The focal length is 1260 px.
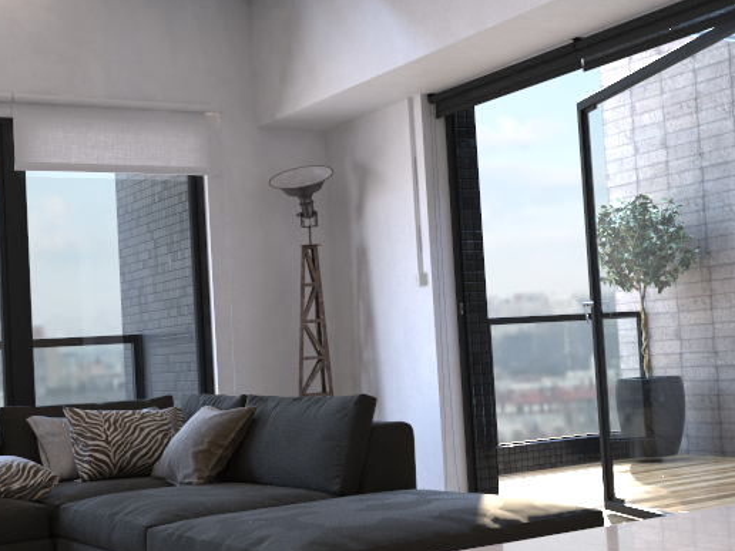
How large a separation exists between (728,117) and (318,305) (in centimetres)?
249

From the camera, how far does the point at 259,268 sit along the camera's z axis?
21.7 feet

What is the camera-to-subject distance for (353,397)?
4397mm

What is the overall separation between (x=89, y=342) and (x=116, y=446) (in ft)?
3.59

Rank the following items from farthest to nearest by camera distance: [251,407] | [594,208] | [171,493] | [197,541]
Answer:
[594,208] > [251,407] > [171,493] > [197,541]

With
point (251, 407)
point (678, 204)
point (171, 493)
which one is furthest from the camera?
point (678, 204)

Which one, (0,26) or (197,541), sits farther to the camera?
(0,26)

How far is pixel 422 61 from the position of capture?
17.6 feet

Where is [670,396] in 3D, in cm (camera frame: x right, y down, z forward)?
(133, 53, 549)

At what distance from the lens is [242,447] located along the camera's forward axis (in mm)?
4982

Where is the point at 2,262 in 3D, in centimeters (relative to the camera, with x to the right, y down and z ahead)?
(-170, -6, 606)

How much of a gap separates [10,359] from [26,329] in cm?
16

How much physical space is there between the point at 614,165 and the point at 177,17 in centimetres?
235

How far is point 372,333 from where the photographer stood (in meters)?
6.47

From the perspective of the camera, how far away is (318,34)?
239 inches

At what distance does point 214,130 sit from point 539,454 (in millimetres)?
3484

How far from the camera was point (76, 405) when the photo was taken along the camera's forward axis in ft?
18.6

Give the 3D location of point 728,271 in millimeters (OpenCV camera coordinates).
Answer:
(1436, -17, 4936)

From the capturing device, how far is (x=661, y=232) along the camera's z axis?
217 inches

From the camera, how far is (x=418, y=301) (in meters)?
6.08

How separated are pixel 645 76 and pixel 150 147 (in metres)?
2.47

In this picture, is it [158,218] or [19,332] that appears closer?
[19,332]

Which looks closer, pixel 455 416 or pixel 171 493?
pixel 171 493
